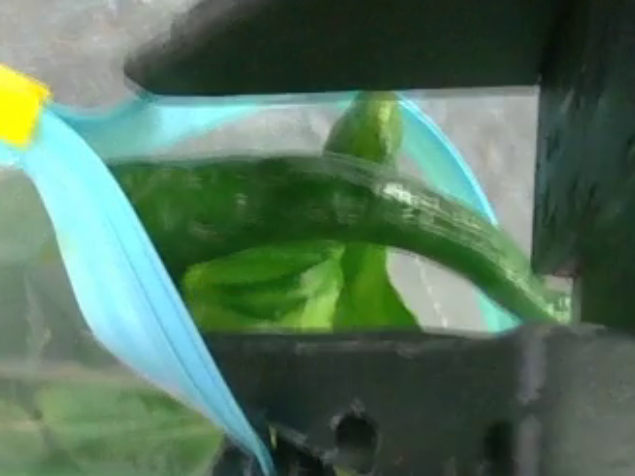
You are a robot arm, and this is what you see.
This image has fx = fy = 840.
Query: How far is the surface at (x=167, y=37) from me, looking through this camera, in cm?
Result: Depth: 15.4 cm.
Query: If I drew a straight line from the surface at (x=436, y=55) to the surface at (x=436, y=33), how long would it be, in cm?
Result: Close to 0.8 cm.
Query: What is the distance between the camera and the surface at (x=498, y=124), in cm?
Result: Approximately 51.1 cm.
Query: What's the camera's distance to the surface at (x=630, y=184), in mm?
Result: 97 mm.
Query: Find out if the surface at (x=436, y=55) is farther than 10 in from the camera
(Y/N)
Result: N.
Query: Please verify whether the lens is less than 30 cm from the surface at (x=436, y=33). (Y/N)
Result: Y.
